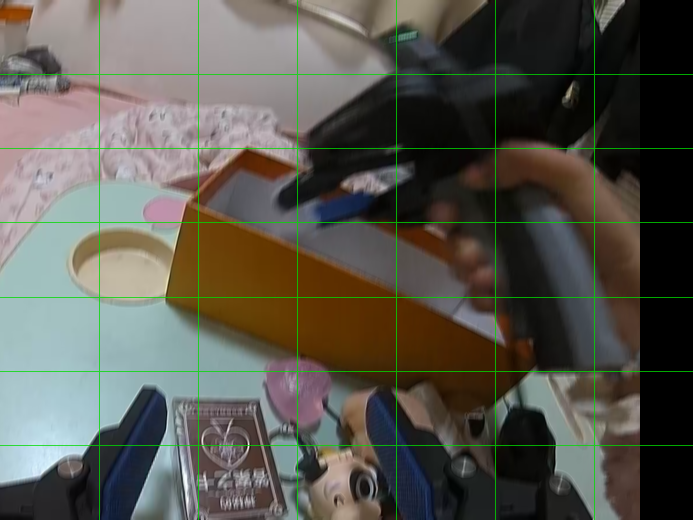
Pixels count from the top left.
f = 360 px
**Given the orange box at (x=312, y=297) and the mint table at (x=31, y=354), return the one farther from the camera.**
The orange box.

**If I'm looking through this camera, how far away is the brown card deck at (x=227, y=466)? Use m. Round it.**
0.12 m.

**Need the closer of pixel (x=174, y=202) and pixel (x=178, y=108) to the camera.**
Pixel (x=174, y=202).

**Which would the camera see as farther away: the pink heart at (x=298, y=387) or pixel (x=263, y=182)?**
Pixel (x=263, y=182).

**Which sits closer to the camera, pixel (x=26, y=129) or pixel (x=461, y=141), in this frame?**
Pixel (x=461, y=141).

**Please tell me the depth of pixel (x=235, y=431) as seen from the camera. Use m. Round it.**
0.13 m.

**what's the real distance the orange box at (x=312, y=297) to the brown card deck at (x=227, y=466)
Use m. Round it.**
0.10 m.

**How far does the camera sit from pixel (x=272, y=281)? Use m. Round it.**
0.19 m.

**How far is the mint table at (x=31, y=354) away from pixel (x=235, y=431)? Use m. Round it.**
0.10 m.

